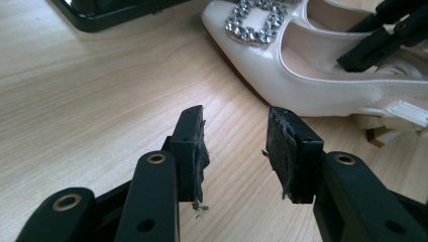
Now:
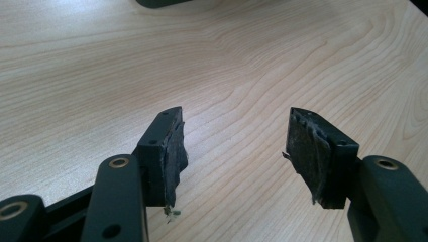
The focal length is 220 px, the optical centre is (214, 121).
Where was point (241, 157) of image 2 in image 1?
hidden
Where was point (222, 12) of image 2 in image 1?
[173, 27]
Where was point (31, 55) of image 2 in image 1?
out of view
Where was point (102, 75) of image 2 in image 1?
[34, 117]
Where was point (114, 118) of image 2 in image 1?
[48, 165]
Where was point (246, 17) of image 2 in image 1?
[200, 29]
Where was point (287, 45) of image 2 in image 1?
hidden
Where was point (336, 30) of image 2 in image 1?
hidden
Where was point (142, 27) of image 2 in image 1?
[82, 56]
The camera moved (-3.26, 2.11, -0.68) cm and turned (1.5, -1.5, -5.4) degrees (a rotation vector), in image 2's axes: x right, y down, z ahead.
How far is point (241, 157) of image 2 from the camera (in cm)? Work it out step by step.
In image 1: hidden, so can't triangulate
Estimated depth ≈ 14.9 cm
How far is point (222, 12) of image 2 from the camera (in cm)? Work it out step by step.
In image 1: (173, 27)
Lens distortion: small
With the camera's turn undone = (173, 27) rotated by (-1.5, 1.5, 5.4) degrees = (188, 31)
Disparity in x = 188 − 222 = -34 px
Pixels from centre = 188 − 214 = -26 px
Depth = (focal length × move right − pixels from centre × move ahead) / disparity = (220 × (-3.26) − (-26) × (-0.68)) / (-34) = (-717.2 − 17.68) / (-34) = -734.88 / (-34) = 21.6 cm
